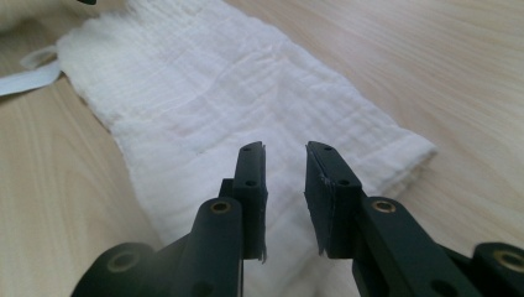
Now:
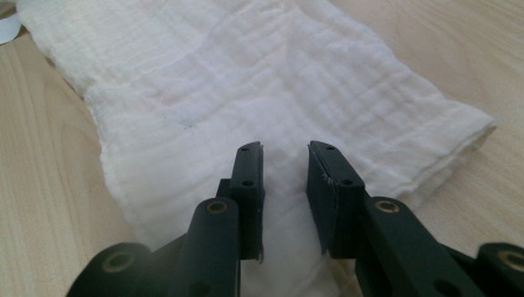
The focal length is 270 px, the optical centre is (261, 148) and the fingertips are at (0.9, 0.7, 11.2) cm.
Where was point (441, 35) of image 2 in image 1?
[380, 89]
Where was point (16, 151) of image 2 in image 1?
[26, 195]
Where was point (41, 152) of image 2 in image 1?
[47, 195]
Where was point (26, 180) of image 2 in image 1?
[33, 220]
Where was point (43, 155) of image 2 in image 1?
[49, 198]
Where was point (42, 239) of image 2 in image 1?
[46, 272]
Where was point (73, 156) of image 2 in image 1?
[75, 198]
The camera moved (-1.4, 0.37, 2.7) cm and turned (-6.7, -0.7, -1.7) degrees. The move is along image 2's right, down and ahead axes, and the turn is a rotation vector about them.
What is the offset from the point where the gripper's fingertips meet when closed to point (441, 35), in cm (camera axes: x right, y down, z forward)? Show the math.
Same point in image 1: (380, 89)
Lens distortion: small
With the camera's turn undone = (380, 89) rotated by (6.7, 0.7, 1.7) degrees = (390, 58)
Shift in x = 390 - 441 = -51 px
Pixels from centre = 390 - 261 = 129 px
Depth = (focal length · move right - pixels from centre · move ahead) / shift = (270 · (-1.4) - 129 · 2.7) / (-51) = (-378 - 348.3) / (-51) = -726.3 / (-51) = 14.2 cm
Right of the camera = (x - centre x) · depth / focal length = (441 - 261) · 14.2 / 270 = 9.5 cm
Down from the camera = (y - centre y) · depth / focal length = (35 - 148) · 14.2 / 270 = -5.9 cm
From the fingertips = (right, down, depth) - fingertips = (9.5, -5.9, 14.2) - (0.9, 0.7, 11.2) = (8.6, -6.6, 3.0) cm
Is that point where the fingertips would close? no
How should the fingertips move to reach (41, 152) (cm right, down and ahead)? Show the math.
Same point in image 1: (47, 195)
Lens distortion: small
With the camera's turn undone = (47, 195) rotated by (6.7, 0.7, 1.7) degrees = (54, 157)
Shift in x = 54 - 41 = 13 px
Pixels from centre = 54 - 261 = -207 px
Depth = (focal length · move right - pixels from centre · move ahead) / shift = (270 · (-1.4) - (-207) · 2.7) / 13 = (-378 - (-558.9)) / 13 = 180.9 / 13 = 13.9 cm
Right of the camera ≈ -11.5 cm
Down from the camera ≈ 0.2 cm
From the fingertips = (right, down, depth) - fingertips = (-11.5, 0.2, 13.9) - (0.9, 0.7, 11.2) = (-12.4, -0.5, 2.7) cm
Is that point where the fingertips would close? no
